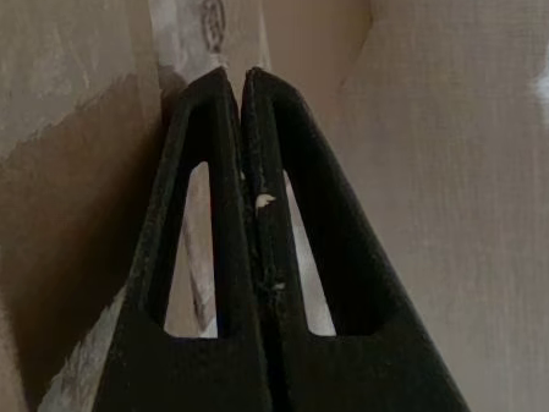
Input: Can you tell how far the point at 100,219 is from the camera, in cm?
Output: Somewhere near 10.6 cm.
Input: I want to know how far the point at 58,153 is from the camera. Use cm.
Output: It's 9.6 cm away.
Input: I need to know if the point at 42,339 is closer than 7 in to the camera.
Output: yep
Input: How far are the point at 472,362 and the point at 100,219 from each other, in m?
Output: My estimate is 0.243 m.
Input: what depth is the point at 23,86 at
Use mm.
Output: Approximately 87 mm.
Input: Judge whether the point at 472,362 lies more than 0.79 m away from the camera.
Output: nope
